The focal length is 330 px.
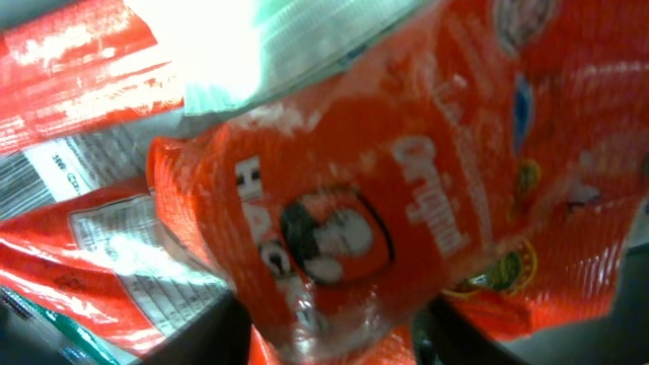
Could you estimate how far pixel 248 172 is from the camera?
0.07 metres

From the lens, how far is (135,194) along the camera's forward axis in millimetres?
93

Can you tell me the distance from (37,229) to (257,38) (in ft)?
0.28

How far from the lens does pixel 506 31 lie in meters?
0.07

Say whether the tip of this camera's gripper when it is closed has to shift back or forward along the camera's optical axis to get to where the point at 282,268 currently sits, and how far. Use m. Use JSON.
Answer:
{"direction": "back", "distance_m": 0.023}

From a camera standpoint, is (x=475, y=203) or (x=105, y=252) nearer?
(x=475, y=203)

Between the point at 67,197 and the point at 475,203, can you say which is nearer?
the point at 475,203

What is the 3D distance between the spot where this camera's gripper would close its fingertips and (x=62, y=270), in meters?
0.08

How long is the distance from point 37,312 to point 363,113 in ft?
0.55

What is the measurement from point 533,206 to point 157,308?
10.6 centimetres

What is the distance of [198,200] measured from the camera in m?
0.07

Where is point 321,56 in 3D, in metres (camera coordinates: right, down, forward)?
(-0.001, -0.029, 0.075)

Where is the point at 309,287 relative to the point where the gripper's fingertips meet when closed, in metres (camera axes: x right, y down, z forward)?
(-0.003, -0.011, -0.023)

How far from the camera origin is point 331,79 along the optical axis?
2.93 inches

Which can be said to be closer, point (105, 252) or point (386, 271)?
point (386, 271)

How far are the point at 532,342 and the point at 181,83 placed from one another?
140mm

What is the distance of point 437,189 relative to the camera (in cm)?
7.0

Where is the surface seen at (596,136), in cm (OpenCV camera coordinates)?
(6.2, -1.1, 7.5)

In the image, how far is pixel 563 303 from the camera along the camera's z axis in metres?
0.09

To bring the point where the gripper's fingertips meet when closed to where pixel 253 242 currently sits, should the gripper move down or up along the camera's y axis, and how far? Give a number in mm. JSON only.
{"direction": "up", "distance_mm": 21}

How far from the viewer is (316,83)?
75mm

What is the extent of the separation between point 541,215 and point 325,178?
5.5cm

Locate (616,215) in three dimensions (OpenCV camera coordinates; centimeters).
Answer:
(7.2, 0.8, 8.1)

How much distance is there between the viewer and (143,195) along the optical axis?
92 millimetres

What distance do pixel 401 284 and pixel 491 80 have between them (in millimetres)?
48
